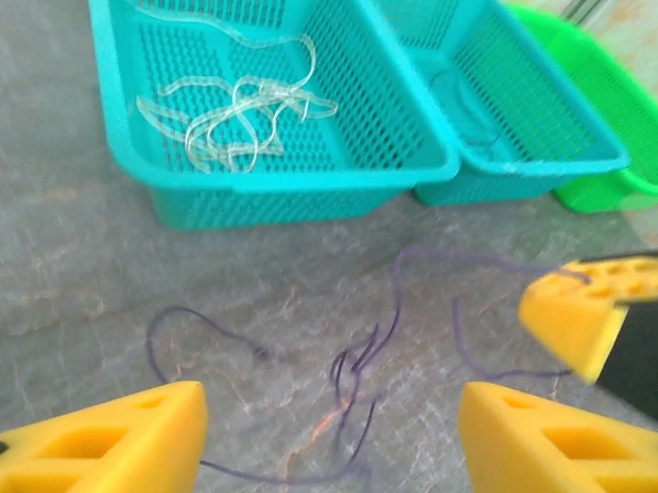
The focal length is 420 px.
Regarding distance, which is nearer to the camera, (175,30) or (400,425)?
(400,425)

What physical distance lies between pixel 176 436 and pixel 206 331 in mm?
230

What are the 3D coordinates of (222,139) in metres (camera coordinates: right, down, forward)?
(-0.102, -0.102, 0.396)

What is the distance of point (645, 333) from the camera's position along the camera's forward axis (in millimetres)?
153

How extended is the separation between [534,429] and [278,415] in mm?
245

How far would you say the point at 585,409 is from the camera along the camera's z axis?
1.292 ft

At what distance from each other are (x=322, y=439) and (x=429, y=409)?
9.5 centimetres

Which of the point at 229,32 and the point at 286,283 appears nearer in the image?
the point at 286,283

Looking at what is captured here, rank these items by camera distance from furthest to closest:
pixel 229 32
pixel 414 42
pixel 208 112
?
pixel 414 42 > pixel 229 32 > pixel 208 112

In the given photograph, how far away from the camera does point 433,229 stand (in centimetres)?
44.9

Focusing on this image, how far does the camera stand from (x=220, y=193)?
269 millimetres

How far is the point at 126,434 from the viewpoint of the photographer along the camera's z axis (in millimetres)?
68

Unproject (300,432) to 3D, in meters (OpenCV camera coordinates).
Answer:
(-0.019, 0.128, 0.287)

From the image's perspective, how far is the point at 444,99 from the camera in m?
0.595

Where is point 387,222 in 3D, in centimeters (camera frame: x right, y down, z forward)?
(6.0, -2.5, 42.8)

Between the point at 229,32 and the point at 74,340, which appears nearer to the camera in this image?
the point at 74,340

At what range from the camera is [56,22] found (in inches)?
15.88

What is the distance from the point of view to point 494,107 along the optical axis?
1.954 ft

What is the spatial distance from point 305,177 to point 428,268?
19.6 centimetres

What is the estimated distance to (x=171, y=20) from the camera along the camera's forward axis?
459 mm

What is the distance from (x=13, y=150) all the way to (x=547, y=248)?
549 millimetres

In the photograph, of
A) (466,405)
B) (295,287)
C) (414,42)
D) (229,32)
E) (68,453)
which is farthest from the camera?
(414,42)

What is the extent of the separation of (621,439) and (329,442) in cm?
25.2
